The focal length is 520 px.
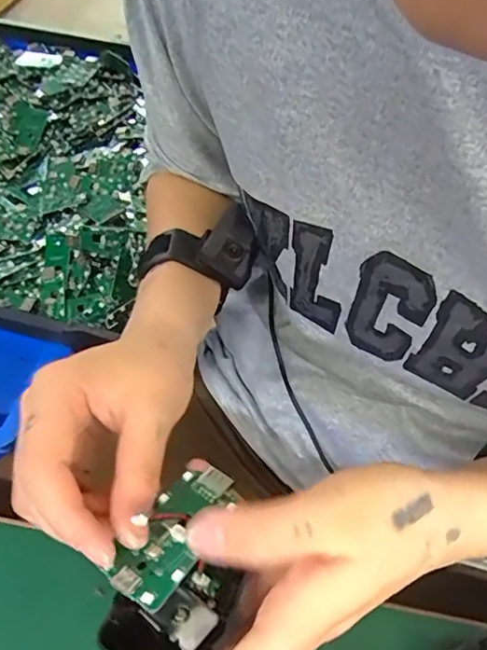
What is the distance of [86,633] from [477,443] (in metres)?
0.262

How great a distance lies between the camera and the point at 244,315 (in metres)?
0.462

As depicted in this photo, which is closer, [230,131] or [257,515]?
[257,515]

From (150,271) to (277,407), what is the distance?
0.498ft

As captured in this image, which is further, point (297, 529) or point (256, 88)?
point (256, 88)

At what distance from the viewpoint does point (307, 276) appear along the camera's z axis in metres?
0.297

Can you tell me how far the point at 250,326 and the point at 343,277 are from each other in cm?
17.9

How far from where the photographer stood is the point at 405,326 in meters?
0.281

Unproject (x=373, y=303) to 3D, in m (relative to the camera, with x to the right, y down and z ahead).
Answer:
(0.071, -0.012, 0.282)

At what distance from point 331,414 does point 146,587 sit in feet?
0.689

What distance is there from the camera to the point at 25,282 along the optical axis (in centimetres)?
50.3

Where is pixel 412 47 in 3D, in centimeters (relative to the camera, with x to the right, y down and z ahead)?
(6.1, -10.0, 18.4)

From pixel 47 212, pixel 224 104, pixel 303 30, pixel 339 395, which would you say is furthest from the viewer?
pixel 47 212

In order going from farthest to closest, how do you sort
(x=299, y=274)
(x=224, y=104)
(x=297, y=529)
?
(x=299, y=274) > (x=224, y=104) > (x=297, y=529)

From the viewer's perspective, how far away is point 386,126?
21.7 centimetres

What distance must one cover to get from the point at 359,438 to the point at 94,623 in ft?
0.663

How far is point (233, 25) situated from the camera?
23.7cm

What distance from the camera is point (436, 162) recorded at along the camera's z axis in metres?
0.208

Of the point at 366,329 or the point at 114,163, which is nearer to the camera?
the point at 366,329

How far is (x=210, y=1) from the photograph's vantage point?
0.774ft

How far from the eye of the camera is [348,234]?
10.29 inches

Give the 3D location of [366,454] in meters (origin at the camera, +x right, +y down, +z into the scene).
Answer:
(0.088, 0.093, 0.370)
